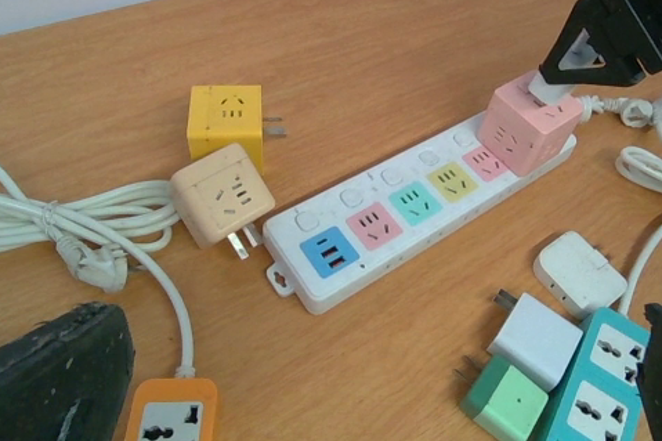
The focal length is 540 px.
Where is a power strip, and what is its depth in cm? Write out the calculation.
Position in the image: (350, 234)
Endpoints: (391, 158), (440, 240)
Span in pixels = sqrt((440 - 391)^2 + (240 - 158)^2) = 96 px
True span: about 8.1 cm
Depth = focal length * true span / span in pixels = 540 * 8.1 / 96 = 45.6 cm
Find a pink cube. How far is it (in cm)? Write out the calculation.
Position in the image: (525, 130)
Endpoints: (491, 100), (561, 146)
Span in pixels = sqrt((561 - 491)^2 + (146 - 100)^2) = 84 px
True span: about 7.6 cm
Depth = focal length * true span / span in pixels = 540 * 7.6 / 84 = 48.9 cm
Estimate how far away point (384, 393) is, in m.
0.371
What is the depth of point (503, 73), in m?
0.612
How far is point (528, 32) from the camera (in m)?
0.672
